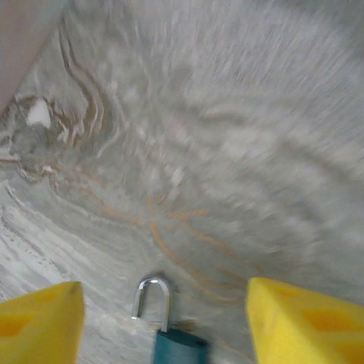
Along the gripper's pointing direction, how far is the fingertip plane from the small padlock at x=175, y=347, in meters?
Around 0.016 m.
